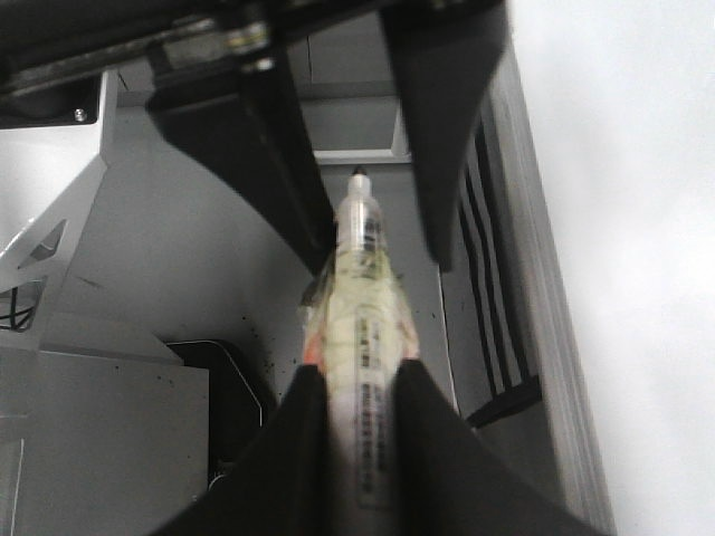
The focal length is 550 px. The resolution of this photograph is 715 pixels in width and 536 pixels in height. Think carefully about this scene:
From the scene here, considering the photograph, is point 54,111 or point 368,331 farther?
point 54,111

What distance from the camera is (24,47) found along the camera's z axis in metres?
0.109

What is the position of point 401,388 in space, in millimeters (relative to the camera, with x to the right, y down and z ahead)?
(7, 25, 102)

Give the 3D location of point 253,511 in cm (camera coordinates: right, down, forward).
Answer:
(-1.3, 3.0, 6.5)

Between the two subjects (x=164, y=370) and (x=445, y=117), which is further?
(x=164, y=370)

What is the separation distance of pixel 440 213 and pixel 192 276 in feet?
3.678

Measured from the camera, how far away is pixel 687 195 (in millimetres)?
228

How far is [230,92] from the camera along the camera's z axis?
0.339 ft

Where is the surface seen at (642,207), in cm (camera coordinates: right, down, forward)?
(12.4, -2.2, 24.3)

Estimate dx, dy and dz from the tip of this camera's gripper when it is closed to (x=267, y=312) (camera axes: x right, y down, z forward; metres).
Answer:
(-0.200, 0.085, 1.033)

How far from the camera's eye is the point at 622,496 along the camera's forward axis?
0.742 ft

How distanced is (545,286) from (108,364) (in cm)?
55.4

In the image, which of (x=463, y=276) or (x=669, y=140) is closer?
(x=669, y=140)

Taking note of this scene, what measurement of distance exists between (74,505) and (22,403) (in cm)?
12.3

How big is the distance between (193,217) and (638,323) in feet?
3.699

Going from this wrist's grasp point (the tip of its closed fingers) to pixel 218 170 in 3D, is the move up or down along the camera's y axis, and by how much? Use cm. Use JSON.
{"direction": "up", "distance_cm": 5.0}

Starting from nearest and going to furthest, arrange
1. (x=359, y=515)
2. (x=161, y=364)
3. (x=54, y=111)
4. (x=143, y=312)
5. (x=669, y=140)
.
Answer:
(x=359, y=515) < (x=669, y=140) < (x=54, y=111) < (x=161, y=364) < (x=143, y=312)

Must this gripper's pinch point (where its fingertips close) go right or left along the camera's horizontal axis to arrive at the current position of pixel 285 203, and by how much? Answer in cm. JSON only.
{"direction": "left", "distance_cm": 1.8}

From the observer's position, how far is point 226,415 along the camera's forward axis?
0.922 m

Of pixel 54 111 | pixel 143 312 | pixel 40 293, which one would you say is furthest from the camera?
pixel 143 312

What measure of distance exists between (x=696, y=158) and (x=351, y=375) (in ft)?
0.650

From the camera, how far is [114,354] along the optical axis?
68.1 cm

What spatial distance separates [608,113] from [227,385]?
826 millimetres

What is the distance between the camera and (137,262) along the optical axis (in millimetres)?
1194

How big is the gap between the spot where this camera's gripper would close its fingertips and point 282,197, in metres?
0.050

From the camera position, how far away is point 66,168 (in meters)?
0.415

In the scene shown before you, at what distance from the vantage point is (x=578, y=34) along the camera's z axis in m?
0.290
